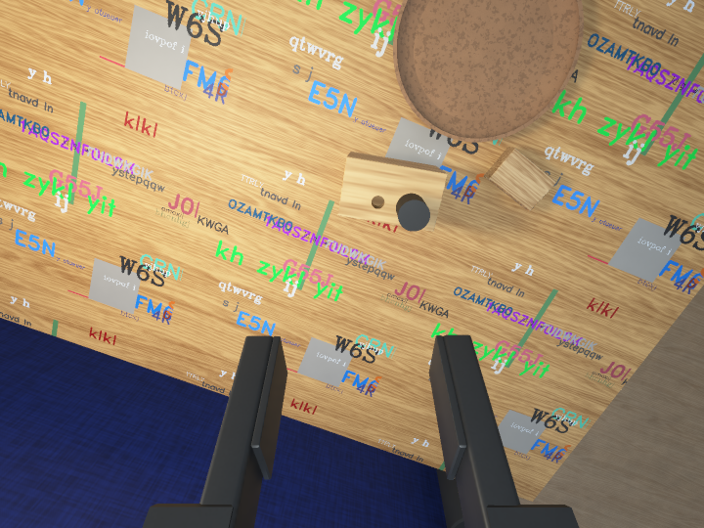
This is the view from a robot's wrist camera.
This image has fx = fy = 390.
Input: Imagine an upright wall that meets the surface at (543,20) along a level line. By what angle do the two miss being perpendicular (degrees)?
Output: 0 degrees
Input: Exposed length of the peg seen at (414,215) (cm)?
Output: 3.5 centimetres
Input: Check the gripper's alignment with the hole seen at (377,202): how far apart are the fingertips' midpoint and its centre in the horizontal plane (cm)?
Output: 1.1 centimetres
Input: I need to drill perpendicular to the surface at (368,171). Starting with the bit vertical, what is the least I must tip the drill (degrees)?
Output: 0 degrees
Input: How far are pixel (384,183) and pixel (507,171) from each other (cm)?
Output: 14.2 centimetres
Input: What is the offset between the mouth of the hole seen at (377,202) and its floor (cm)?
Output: 1.6 centimetres
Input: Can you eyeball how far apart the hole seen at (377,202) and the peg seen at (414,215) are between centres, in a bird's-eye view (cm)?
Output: 3.3 centimetres
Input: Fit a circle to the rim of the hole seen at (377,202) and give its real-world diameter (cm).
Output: 1.3 centimetres
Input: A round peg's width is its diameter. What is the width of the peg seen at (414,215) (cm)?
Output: 2.9 centimetres
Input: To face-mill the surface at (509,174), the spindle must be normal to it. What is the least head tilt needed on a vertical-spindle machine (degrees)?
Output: 0 degrees
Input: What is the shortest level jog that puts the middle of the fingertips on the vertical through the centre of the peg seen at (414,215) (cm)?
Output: 4.2 centimetres
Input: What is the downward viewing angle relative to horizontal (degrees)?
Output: 70 degrees
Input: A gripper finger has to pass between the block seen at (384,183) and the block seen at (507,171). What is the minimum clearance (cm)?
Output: 5.5 centimetres
